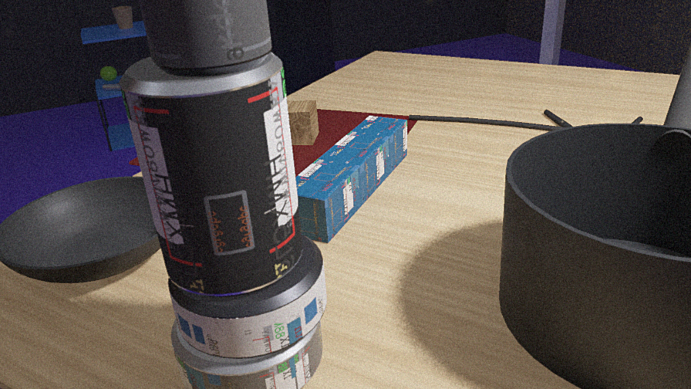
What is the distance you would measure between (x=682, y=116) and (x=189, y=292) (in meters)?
0.34

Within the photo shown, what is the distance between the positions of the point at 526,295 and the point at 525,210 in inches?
2.08

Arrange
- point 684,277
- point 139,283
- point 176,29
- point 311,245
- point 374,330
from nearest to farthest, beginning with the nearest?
1. point 176,29
2. point 684,277
3. point 311,245
4. point 374,330
5. point 139,283

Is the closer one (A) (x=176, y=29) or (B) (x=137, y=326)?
(A) (x=176, y=29)

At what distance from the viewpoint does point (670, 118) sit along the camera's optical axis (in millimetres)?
389

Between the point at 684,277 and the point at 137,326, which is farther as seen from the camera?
the point at 137,326

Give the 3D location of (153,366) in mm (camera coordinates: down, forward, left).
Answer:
(104, 338, 116)

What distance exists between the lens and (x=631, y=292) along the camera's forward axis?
261 mm

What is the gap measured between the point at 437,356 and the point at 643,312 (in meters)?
0.12

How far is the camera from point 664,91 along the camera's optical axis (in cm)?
72.0

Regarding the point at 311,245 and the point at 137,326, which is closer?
the point at 311,245

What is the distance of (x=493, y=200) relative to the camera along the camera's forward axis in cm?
49.4

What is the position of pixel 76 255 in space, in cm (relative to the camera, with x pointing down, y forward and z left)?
(4.9, 44.6, 21.4)

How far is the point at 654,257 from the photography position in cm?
24.8

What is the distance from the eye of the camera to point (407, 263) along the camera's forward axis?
0.42 m

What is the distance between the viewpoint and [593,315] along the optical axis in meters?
0.28

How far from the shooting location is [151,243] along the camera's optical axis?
1.316ft

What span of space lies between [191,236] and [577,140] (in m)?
0.27

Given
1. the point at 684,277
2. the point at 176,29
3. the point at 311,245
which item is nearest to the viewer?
the point at 176,29

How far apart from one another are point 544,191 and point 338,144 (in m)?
0.20

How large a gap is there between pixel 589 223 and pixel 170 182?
0.31 meters

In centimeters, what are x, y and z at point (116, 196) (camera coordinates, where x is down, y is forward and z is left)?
(0.2, 49.5, 20.2)

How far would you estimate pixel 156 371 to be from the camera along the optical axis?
1.096ft
